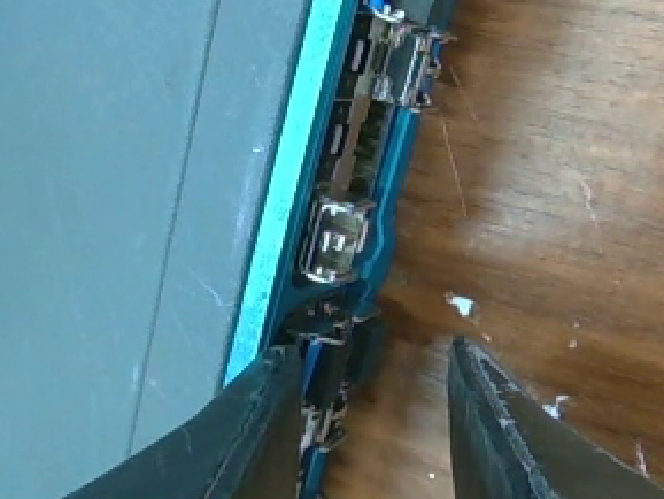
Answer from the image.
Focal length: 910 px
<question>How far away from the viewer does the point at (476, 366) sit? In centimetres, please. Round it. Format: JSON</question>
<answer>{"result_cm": 13}</answer>
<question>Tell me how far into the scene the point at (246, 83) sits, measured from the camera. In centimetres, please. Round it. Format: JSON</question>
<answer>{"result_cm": 14}</answer>
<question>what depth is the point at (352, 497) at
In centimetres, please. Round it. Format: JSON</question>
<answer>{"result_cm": 19}</answer>
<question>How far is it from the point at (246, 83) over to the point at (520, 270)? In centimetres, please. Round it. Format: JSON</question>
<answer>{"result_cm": 6}</answer>
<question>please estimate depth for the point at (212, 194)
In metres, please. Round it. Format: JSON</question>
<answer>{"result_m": 0.14}</answer>
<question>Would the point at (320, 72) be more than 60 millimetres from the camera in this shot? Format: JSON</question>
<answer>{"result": true}</answer>
